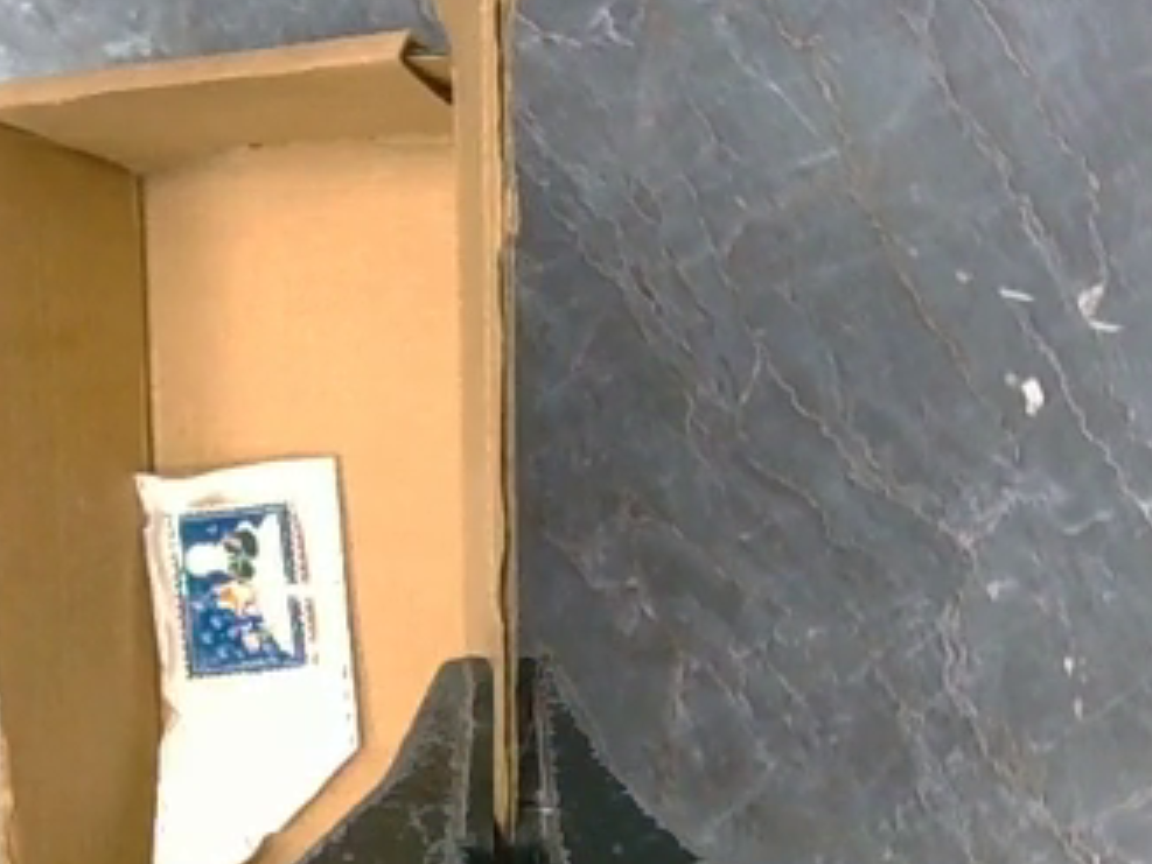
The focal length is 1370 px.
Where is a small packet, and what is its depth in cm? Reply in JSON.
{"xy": [243, 540], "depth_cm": 30.3}
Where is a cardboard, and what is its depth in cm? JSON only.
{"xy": [243, 246], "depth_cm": 29.9}
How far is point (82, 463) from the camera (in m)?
0.286
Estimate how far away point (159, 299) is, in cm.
30.4
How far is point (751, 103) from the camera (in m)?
0.309
